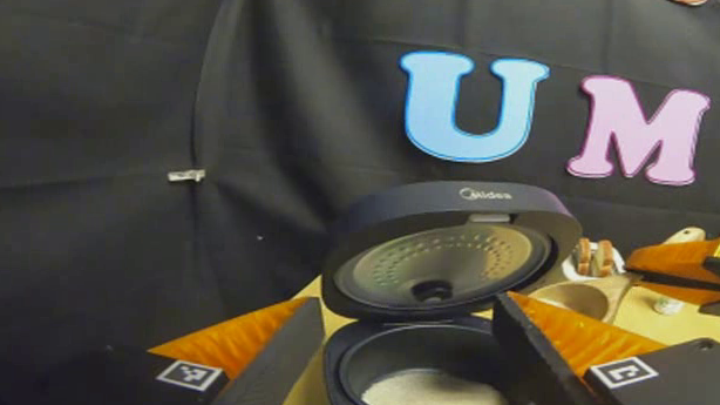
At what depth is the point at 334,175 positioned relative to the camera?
0.910 meters

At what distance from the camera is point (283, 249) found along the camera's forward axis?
3.421ft

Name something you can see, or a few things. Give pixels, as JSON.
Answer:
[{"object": "wooden spoon", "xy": [582, 298]}]

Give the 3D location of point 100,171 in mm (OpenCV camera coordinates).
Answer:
(-618, -53, 728)

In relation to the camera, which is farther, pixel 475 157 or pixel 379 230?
pixel 475 157

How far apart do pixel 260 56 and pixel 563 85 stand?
2.442 feet

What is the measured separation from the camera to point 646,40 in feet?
2.002

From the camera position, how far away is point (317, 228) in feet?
3.279

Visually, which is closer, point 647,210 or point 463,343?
point 463,343

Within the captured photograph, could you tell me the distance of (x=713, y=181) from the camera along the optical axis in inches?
25.57

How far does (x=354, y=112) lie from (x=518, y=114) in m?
0.385

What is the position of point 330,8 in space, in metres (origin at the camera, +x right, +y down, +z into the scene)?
(-0.084, -0.516, 0.776)

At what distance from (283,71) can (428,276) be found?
2.262ft

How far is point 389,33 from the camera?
2.511ft

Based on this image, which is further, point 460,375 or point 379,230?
point 460,375

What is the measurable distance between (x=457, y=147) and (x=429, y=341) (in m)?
0.537

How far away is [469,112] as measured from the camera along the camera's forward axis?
793 mm

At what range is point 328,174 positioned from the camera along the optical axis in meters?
0.911
